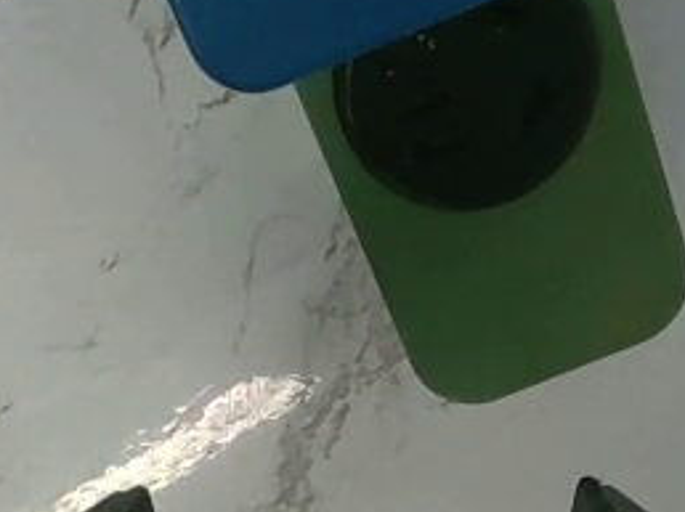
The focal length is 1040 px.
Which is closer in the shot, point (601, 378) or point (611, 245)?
point (611, 245)

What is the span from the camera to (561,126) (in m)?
0.15

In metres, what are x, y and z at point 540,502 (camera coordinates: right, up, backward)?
(0.039, -0.048, -0.199)

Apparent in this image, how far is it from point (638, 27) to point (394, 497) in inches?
3.74

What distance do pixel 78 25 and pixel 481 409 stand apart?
97mm

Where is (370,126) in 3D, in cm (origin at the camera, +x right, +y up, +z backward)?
(0.4, 1.8, -14.7)

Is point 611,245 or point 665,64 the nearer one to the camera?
point 611,245

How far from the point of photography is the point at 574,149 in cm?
15.1

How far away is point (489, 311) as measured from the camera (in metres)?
0.16

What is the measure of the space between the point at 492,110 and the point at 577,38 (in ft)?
0.05

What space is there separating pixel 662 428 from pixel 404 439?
50 millimetres

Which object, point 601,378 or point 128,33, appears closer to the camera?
point 128,33

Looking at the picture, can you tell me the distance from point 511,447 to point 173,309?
68 millimetres

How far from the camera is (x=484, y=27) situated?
0.14 m

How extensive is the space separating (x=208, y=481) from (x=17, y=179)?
6.4cm

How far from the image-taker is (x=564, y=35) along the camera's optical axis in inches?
5.74

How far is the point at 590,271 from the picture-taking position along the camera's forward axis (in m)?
0.16

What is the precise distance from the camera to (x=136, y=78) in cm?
17.4

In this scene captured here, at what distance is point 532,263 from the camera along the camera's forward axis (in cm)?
15.6

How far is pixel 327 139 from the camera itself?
15.0 cm

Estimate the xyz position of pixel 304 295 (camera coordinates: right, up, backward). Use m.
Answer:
(-0.007, -0.007, -0.185)
